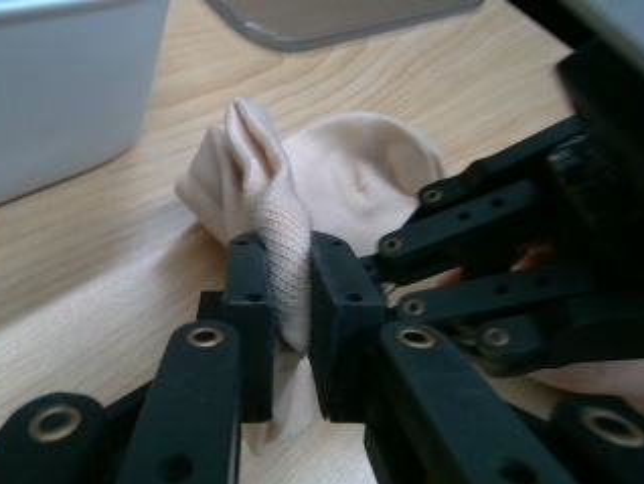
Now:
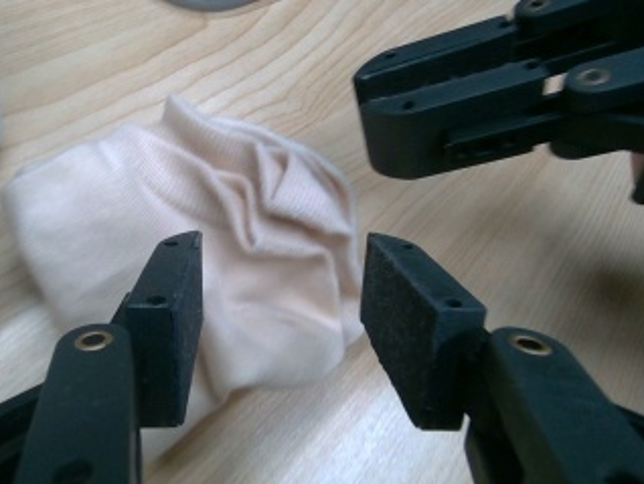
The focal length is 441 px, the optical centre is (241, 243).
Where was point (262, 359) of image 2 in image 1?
hidden
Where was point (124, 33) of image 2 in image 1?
[221, 61]
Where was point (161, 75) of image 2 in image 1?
[249, 95]
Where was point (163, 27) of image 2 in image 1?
[249, 59]
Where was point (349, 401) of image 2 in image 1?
hidden
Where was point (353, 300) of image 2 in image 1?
hidden
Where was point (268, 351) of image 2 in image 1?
hidden
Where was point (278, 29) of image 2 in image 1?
[337, 70]
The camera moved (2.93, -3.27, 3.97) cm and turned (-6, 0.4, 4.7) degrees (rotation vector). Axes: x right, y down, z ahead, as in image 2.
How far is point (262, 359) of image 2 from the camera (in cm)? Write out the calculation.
Match in image 1: hidden, so can't triangulate
Estimated depth: about 11.2 cm
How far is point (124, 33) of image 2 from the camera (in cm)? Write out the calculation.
Match in image 1: (221, 61)
Lens distortion: small
With the camera's turn undone = (221, 61) rotated by (6, -0.4, -4.7) degrees = (199, 7)
Shift in x = 199 - 124 = 75 px
Pixels from centre = 199 - 241 = -42 px
Depth = (focal length * move right - pixels from centre * move ahead) / shift = (441 * 2.93 - (-42) * 3.97) / 75 = (1292.13 - (-166.74)) / 75 = 1458.87 / 75 = 19.5 cm
